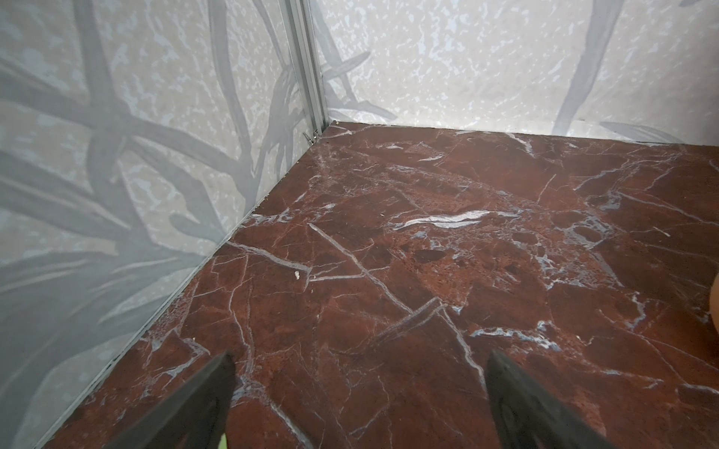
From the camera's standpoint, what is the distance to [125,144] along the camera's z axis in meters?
0.230

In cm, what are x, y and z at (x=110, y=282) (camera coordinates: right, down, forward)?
(-23.2, 5.2, 23.6)

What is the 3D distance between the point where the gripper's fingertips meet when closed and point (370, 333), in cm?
9.7

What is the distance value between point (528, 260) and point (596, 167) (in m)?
0.173

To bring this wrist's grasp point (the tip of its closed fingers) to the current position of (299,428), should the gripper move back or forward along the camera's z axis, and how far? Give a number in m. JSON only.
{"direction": "forward", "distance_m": 0.058}

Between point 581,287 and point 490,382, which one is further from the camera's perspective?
point 581,287

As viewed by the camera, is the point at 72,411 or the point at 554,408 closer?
the point at 554,408

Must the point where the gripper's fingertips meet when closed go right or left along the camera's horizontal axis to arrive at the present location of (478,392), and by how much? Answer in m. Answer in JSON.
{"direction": "right", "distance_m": 0.075}

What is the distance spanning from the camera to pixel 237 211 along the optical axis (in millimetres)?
362

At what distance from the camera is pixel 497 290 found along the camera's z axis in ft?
0.658

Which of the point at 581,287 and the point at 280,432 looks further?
the point at 581,287

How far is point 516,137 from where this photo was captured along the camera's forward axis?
34.7 centimetres

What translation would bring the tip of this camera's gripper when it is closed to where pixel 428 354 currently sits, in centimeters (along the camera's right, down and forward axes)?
(4.9, 3.5, 7.9)

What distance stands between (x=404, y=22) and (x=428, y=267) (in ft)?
1.080

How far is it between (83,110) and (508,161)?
0.424 metres

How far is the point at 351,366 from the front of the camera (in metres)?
0.174

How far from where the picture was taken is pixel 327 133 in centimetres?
41.7

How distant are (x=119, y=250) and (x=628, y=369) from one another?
0.409 metres

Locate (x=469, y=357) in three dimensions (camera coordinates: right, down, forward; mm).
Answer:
(76, 85, 170)

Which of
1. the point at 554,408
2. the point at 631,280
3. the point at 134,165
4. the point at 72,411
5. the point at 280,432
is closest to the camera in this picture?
the point at 554,408

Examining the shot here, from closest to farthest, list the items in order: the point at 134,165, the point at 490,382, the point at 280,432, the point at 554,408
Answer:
1. the point at 554,408
2. the point at 490,382
3. the point at 280,432
4. the point at 134,165

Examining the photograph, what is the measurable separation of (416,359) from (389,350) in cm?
1.9

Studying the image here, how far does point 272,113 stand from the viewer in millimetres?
393

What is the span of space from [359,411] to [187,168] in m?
0.288

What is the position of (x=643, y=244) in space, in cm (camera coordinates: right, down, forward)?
(24.4, 1.7, 21.4)

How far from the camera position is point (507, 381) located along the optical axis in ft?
0.261

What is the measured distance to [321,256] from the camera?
9.55 inches
